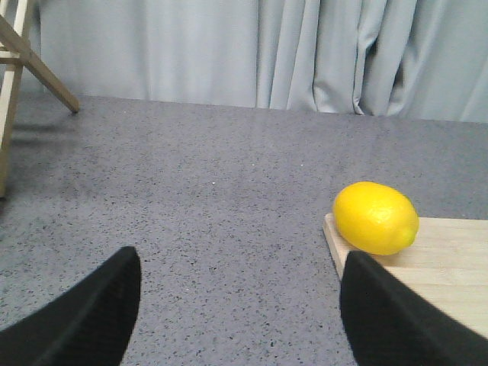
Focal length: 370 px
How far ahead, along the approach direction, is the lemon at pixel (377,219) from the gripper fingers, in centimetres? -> 20.5cm.
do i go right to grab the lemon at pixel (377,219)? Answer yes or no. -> Yes.
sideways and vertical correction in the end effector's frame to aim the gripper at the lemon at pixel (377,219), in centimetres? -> 12.3cm to the right; 9.2cm down.
